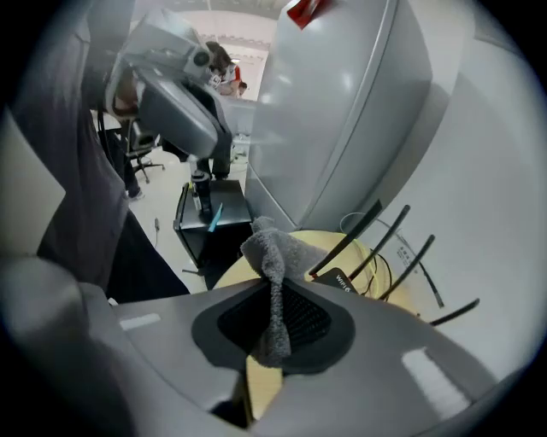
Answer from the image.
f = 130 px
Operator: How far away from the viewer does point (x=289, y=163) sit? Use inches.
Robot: It's about 15.5 inches away.
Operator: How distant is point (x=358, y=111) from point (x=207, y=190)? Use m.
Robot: About 0.615 meters.
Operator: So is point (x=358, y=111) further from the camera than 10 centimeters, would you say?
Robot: Yes
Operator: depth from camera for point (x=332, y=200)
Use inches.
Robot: Somewhere near 16.9 inches.
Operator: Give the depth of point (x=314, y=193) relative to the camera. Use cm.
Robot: Somewhere near 33.7 centimeters.
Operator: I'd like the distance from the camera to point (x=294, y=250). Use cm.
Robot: I'd say 11.2 centimeters.
